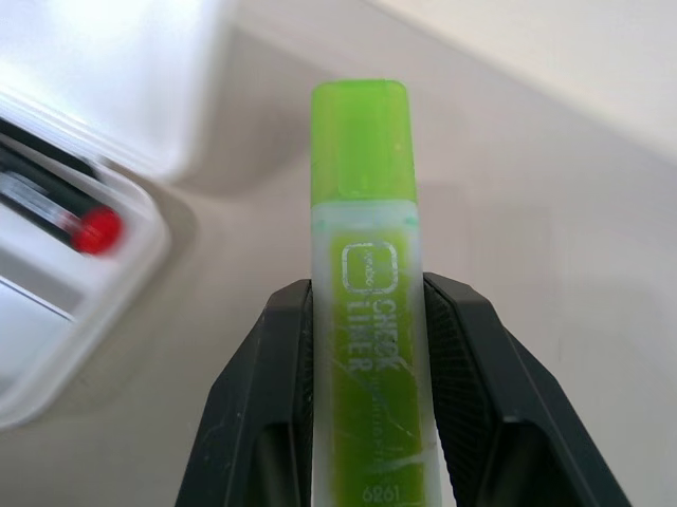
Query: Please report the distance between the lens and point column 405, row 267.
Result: 87 millimetres
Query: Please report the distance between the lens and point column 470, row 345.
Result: 66 millimetres
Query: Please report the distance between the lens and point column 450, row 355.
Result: 72 millimetres
